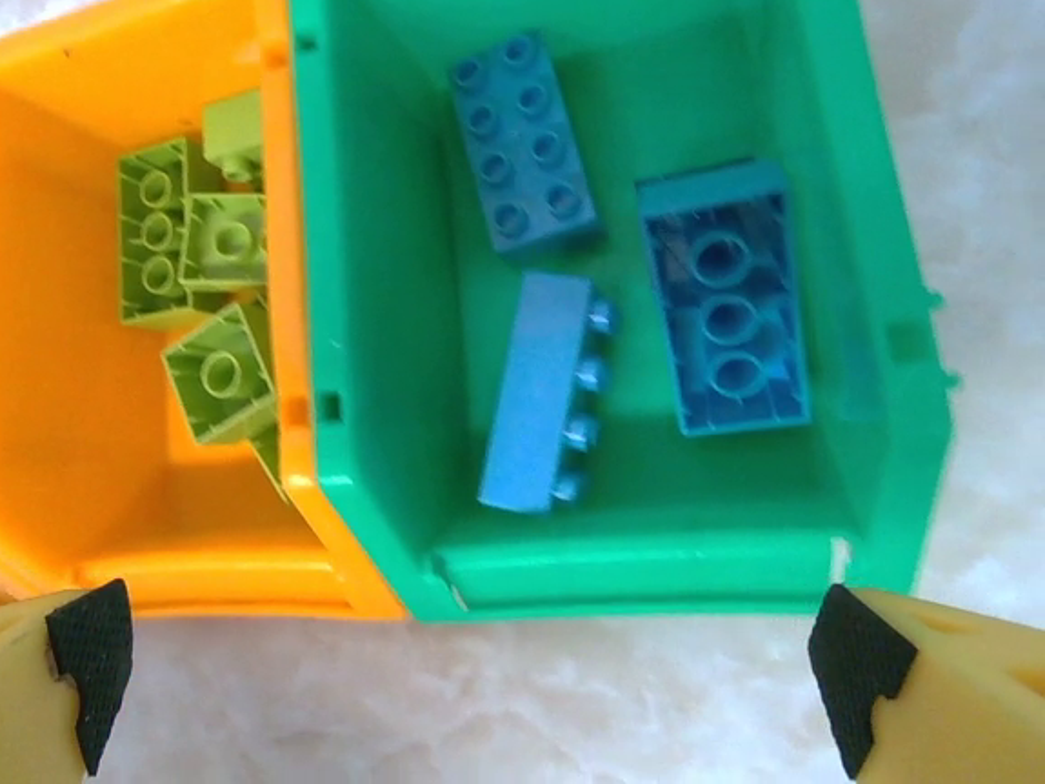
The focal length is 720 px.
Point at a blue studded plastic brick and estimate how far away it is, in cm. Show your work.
Position in the image: (509, 102)
Edge pixels: (470, 158), (572, 129)
Apparent size = √((572 - 470)² + (158 - 129)²) = 106 px
Physical size ≈ 3.1 cm
Depth = focal length · physical size / apparent size = 720 · 3.1 / 106 = 21.1 cm
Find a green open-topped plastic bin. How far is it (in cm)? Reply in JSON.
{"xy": [704, 33], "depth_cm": 21.4}
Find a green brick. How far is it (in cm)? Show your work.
Position in the image: (218, 366)
Edge pixels: (213, 318), (226, 443)
Apparent size = √((226 - 213)² + (443 - 318)²) = 126 px
Physical size ≈ 3.7 cm
Depth = focal length · physical size / apparent size = 720 · 3.7 / 126 = 21.1 cm
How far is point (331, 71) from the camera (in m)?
0.169
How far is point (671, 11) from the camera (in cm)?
20.9
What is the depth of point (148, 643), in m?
0.265
